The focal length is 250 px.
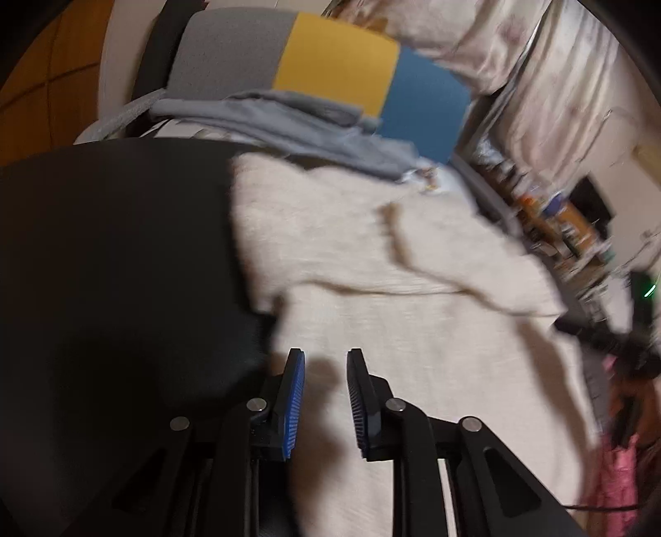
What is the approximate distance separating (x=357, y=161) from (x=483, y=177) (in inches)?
39.60

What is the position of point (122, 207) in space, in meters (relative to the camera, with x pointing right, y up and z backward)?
(-0.207, 0.081, -0.187)

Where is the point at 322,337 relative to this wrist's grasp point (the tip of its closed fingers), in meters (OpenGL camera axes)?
(-0.001, 0.006, -0.015)

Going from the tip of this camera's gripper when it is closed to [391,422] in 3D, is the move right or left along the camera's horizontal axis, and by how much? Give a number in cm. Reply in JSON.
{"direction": "right", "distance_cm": 2.2}

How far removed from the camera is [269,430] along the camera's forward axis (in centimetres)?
6.8

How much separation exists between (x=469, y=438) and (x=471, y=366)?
0.449 feet

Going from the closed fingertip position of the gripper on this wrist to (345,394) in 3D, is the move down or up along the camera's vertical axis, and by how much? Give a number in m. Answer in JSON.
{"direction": "down", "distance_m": 0.023}

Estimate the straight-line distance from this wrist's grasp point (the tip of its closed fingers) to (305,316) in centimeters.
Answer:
2.7

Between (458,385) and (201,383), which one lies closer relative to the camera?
(201,383)

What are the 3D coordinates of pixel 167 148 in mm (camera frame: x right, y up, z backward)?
(-229, 201, -274)

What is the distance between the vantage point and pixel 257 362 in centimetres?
13.4

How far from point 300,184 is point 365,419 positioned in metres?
0.18

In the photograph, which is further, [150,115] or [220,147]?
[150,115]

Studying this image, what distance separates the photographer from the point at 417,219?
24.0 cm

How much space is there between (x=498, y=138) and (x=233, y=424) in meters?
1.56

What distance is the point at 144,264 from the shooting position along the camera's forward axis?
0.16m

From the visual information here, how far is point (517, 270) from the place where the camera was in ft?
1.03

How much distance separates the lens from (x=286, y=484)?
0.09m

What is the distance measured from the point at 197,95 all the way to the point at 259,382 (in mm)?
896

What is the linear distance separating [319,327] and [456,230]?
0.23 meters

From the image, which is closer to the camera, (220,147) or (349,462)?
(349,462)

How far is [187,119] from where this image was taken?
1.613ft

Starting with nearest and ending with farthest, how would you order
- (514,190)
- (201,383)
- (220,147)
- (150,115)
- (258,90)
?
1. (201,383)
2. (220,147)
3. (150,115)
4. (258,90)
5. (514,190)

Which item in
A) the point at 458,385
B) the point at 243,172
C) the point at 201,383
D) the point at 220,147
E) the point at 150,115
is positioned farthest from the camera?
the point at 150,115

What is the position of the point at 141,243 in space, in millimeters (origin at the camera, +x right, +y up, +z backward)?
(-154, 37, -169)

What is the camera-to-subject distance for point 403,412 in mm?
72

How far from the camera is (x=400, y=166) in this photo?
64.4 cm
